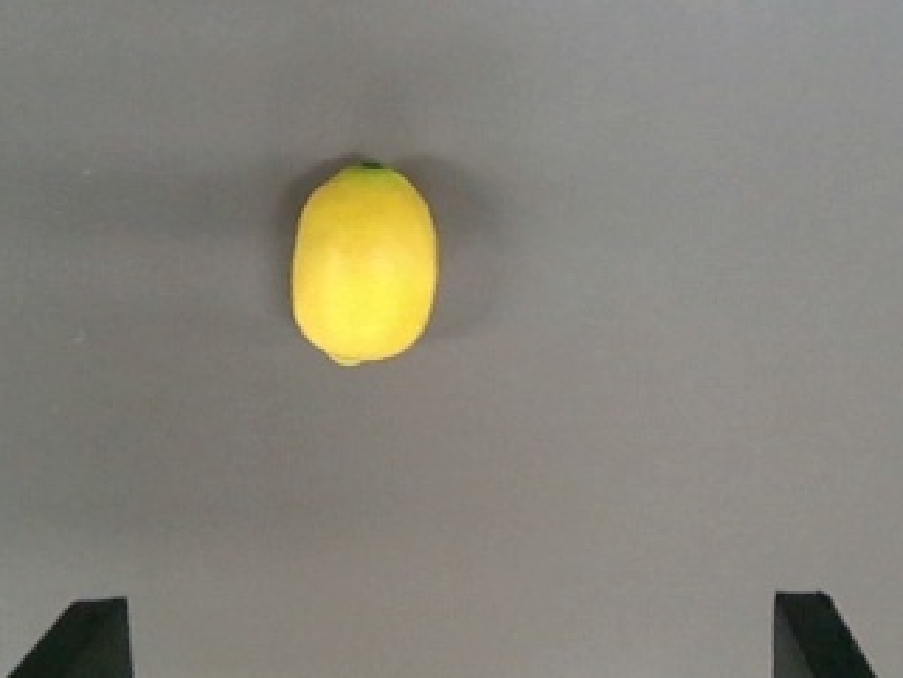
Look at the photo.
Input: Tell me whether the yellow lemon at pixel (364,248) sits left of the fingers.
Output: Yes.
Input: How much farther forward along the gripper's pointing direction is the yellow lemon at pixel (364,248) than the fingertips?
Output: 11.3 inches.
